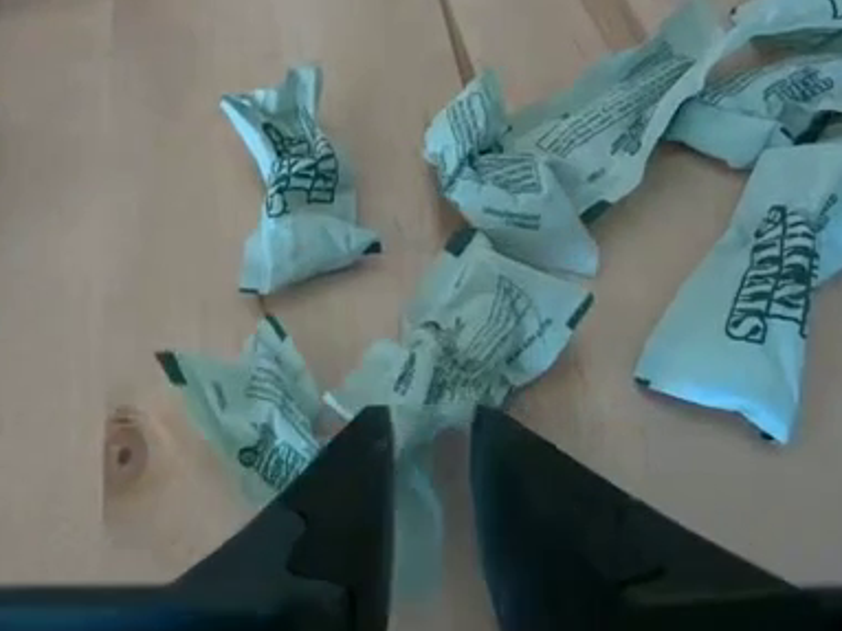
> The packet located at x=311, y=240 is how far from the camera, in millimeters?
137 millimeters.
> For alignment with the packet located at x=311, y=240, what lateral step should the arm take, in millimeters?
Left: 21 millimeters.
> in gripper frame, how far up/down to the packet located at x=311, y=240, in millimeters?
Up: 22 millimeters.
